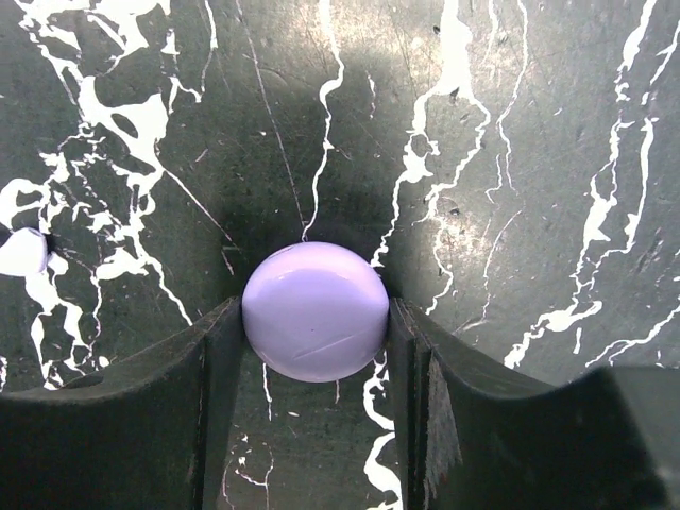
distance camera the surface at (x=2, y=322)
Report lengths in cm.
About 16.1 cm.

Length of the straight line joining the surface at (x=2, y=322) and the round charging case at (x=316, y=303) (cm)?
About 12.9 cm.

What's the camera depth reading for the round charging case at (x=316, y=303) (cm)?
About 12.8 cm.

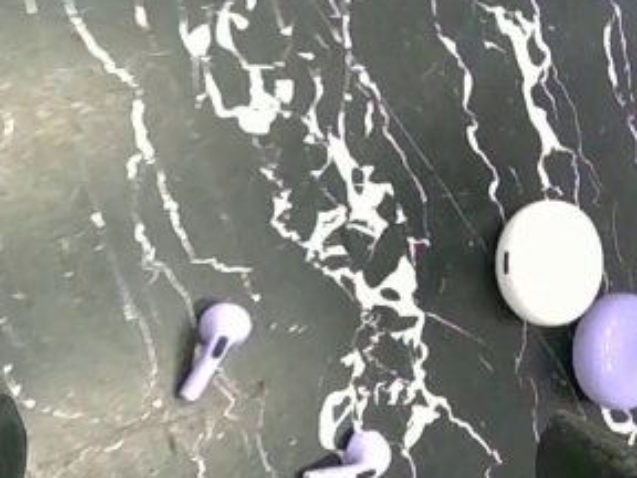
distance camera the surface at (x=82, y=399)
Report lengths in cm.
About 25.1 cm.

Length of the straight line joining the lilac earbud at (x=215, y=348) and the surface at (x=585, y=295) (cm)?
About 16.2 cm.

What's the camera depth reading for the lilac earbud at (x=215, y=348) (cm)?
About 26.4 cm.

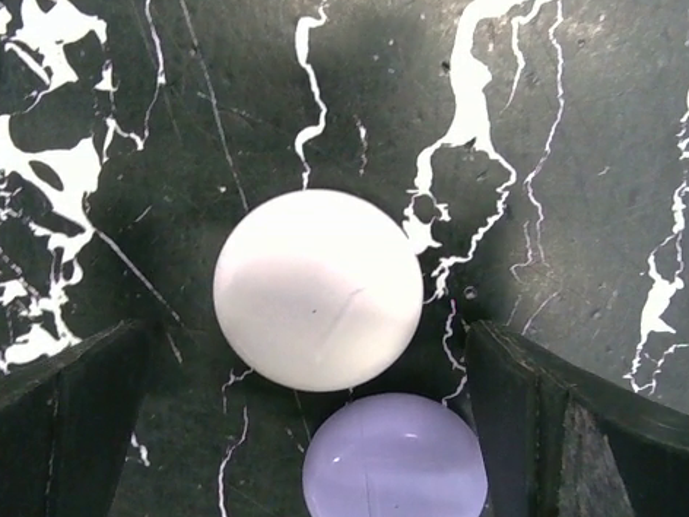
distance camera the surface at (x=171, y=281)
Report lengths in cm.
About 15.0 cm.

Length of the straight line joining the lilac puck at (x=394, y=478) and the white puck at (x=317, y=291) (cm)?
About 5.3 cm.

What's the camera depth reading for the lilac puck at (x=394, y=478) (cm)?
About 14.4 cm.

